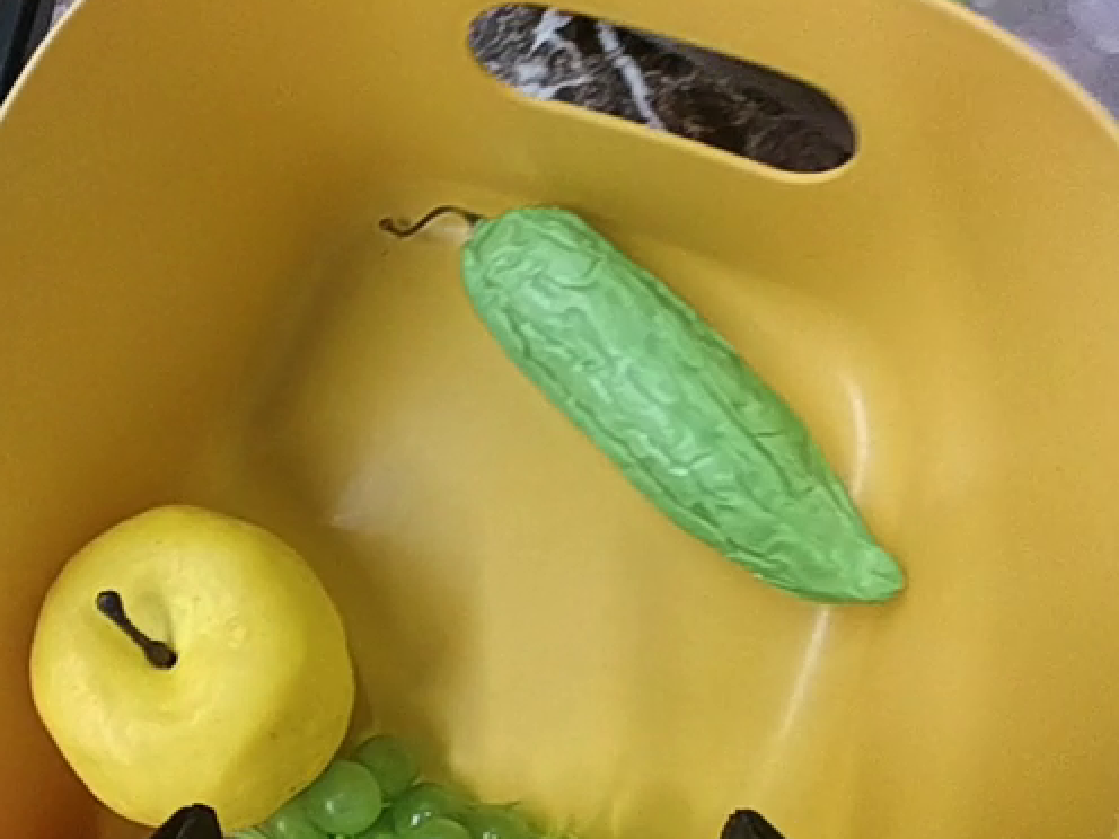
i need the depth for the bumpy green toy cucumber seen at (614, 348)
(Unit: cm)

The z-distance from the camera to the bumpy green toy cucumber seen at (614, 348) is 16.8 centimeters.

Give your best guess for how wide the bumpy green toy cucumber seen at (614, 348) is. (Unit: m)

Side to side, the width of the bumpy green toy cucumber seen at (614, 348) is about 0.038 meters.

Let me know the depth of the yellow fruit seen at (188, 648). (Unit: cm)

The yellow fruit seen at (188, 648) appears at a camera distance of 15.1 centimeters.

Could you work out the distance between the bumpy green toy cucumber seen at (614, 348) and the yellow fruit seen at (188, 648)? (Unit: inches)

The distance of the bumpy green toy cucumber seen at (614, 348) from the yellow fruit seen at (188, 648) is about 4.4 inches.

